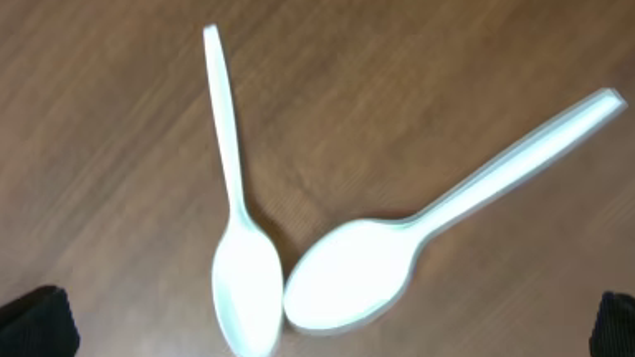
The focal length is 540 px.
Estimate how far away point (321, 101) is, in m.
0.262
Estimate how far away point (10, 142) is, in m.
0.318
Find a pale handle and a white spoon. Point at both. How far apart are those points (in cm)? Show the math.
Pale handle: at (553, 139), depth ≈ 22.8 cm
White spoon: at (349, 276), depth ≈ 23.5 cm
Gap across the image ≈ 10.5 cm
Depth gap = 23.5 - 22.8 = 0.7 cm
Total distance = √(gap across the image² + depth gap²) = √(10.5² + 0.7²) = 10.5 cm
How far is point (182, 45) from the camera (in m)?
0.291
